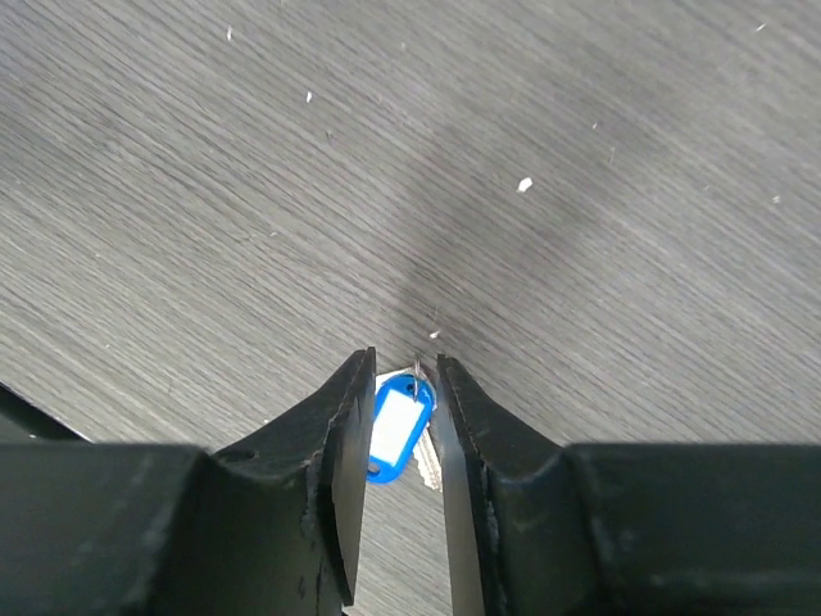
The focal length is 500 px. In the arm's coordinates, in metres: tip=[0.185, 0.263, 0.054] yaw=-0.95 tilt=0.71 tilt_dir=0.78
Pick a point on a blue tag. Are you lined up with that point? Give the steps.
Blue tag: at (400, 420)
Spot straight below the gripper: (419, 337)
Error right in the picture ≈ -0.006 m
Error up in the picture ≈ -0.033 m
Picture right, in the arm's axes = (cos(yaw), sin(yaw)) = (cos(-0.95), sin(-0.95)) = (0.582, -0.813)
Picture up, in the arm's axes = (-sin(yaw), cos(yaw)) = (0.813, 0.582)
Move = error right × picture right + error up × picture up = -0.006 × (0.582, -0.813) + (-0.033) × (0.813, 0.582) = (-0.030, -0.014) m
Goal = tip + move = (0.185, 0.263) + (-0.030, -0.014) = (0.155, 0.249) m
Distance to move = √((-0.030)² + (-0.014)²) = 0.033 m
Lined up (within 0.02 m)? 0.033 ≥ 0.02, so no
